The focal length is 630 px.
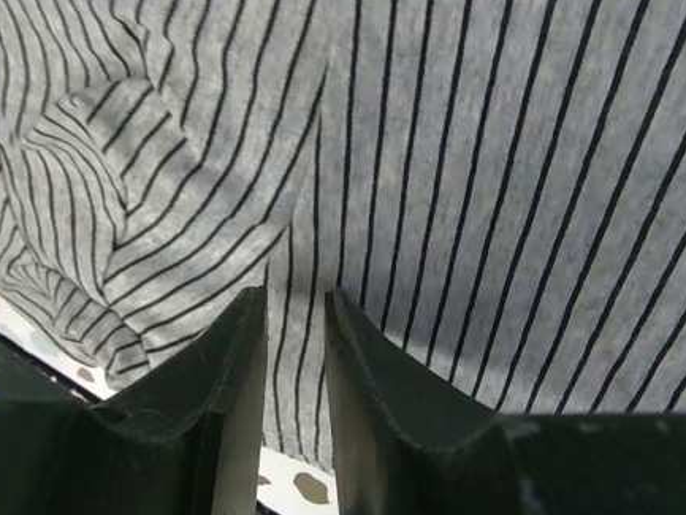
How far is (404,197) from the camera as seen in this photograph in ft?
0.417

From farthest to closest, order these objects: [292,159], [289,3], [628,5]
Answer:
1. [292,159]
2. [289,3]
3. [628,5]

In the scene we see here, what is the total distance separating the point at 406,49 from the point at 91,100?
80mm

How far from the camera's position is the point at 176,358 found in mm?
97

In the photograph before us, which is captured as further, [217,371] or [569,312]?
[569,312]

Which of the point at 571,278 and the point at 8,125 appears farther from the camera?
the point at 8,125

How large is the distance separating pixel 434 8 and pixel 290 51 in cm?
3.0

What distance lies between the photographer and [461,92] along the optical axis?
0.355ft

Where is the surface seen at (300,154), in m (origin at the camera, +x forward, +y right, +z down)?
(0.130, -0.009, -0.022)

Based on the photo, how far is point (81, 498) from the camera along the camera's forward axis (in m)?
0.033

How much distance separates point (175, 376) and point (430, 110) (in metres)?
0.064

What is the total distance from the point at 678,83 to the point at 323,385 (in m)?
0.120

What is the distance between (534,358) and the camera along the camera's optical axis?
14.1 cm

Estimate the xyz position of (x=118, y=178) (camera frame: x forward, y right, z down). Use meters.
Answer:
(0.153, -0.057, -0.020)

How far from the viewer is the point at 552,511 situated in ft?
0.105

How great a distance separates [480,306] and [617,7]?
6.8cm

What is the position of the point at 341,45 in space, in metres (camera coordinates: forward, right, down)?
(0.111, 0.000, -0.039)

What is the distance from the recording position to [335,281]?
14.8 centimetres

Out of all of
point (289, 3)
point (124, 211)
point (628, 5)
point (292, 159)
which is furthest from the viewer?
point (124, 211)

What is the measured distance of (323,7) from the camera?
108 mm

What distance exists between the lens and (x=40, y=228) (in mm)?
182

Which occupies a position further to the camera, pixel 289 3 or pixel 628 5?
pixel 289 3

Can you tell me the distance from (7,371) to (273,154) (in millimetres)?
237
